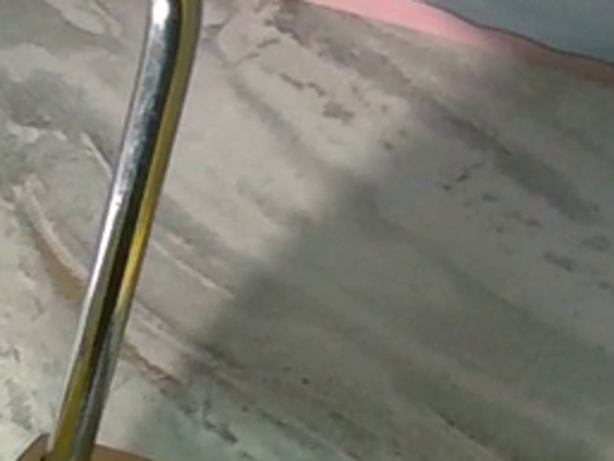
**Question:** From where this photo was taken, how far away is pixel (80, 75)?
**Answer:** The depth is 102 millimeters.

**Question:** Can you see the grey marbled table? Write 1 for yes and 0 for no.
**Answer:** 1

